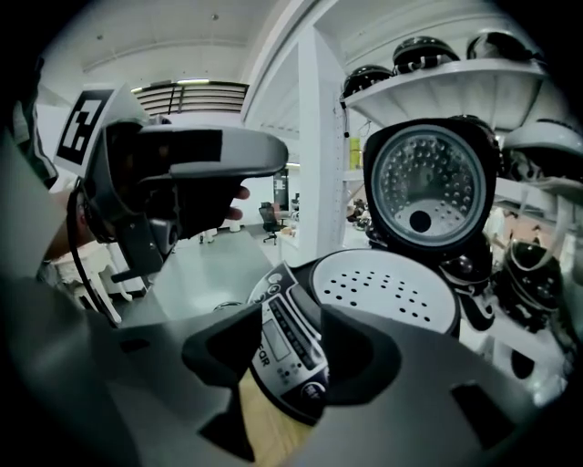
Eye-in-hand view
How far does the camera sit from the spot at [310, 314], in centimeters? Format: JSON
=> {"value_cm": 11.5}
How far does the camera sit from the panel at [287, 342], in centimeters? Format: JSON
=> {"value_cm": 9.7}
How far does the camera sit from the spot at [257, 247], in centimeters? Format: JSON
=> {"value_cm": 295.2}
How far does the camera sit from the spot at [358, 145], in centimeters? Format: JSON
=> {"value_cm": 60.4}
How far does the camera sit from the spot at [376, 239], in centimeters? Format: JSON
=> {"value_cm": 68.5}
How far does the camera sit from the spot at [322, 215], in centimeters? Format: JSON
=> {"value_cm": 78.2}
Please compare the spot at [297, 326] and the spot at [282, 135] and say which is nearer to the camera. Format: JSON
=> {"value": "spot at [297, 326]"}
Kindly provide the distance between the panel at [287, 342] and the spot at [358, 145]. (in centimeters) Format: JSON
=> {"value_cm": 83.6}
